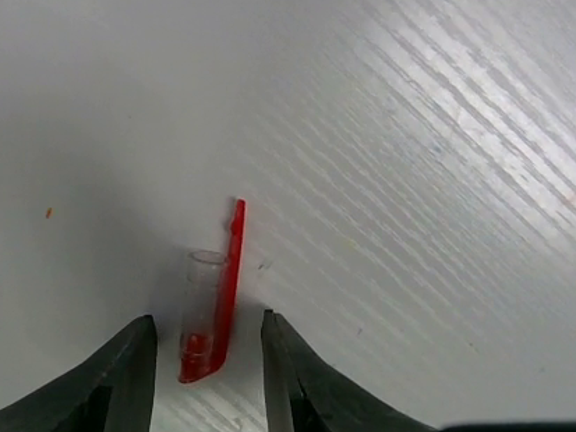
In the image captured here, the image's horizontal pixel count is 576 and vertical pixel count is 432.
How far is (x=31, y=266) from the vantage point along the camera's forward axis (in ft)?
0.46

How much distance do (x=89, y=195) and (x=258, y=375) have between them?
0.07 metres

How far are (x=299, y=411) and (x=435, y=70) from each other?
9.3 cm

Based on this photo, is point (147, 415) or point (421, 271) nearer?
point (147, 415)

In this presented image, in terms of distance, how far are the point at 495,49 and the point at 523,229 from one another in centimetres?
4.6

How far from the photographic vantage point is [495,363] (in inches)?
6.15

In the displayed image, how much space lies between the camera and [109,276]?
14.2cm

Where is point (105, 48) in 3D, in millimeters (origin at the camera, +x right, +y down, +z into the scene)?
(-44, -40, 131)

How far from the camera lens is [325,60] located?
0.14 m

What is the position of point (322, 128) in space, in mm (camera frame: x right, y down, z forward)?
(8, -21, 140)

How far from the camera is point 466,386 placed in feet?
0.52

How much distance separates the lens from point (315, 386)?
93 millimetres

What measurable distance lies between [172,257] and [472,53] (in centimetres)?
8.9

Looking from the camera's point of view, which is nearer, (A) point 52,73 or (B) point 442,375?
(A) point 52,73

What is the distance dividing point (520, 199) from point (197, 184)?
83mm

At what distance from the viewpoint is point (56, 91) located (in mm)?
132

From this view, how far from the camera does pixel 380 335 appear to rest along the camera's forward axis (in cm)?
15.2

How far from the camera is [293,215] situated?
0.14 meters

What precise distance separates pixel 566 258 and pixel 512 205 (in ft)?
0.07

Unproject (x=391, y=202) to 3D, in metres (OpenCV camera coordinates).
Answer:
(0.026, -0.003, 0.145)
